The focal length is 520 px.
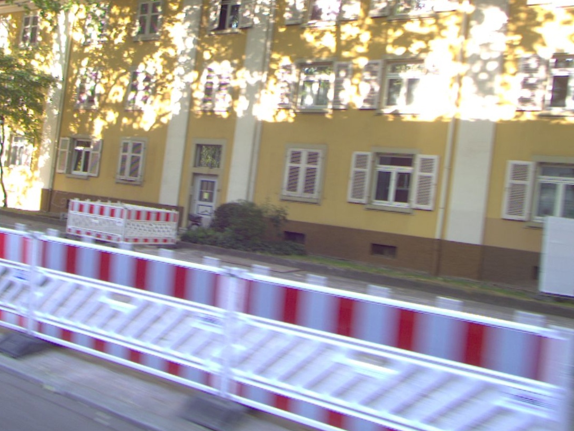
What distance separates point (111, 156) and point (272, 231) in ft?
30.6

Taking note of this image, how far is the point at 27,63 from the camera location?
21.3 metres

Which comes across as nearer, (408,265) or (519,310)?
(519,310)

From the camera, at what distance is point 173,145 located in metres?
20.2

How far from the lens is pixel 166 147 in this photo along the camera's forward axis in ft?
67.3

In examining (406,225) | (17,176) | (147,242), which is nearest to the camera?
(147,242)

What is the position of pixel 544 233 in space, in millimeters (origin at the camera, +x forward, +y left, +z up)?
(15091, -6903, -458)

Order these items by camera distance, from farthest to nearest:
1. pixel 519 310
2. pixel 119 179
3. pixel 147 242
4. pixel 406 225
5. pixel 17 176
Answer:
pixel 17 176
pixel 119 179
pixel 406 225
pixel 147 242
pixel 519 310

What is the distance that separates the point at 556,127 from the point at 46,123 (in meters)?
20.4

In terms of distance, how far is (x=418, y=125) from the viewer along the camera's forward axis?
1661cm

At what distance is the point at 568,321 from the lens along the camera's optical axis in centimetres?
1154

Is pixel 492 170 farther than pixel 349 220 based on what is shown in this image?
No

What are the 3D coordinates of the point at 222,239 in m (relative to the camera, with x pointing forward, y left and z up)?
(15.60, 1.95, -0.69)

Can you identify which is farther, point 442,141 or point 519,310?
point 442,141

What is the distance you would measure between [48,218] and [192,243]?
705 cm

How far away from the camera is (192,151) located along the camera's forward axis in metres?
19.9

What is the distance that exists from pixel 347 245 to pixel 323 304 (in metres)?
7.78

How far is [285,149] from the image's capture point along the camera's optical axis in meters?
18.4

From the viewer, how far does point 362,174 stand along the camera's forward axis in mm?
17170

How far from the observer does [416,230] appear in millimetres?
16449

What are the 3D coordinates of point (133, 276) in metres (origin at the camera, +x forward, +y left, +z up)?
(4.27, 1.29, -0.49)

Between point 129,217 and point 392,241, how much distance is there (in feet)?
26.4

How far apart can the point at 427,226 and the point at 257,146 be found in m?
6.42
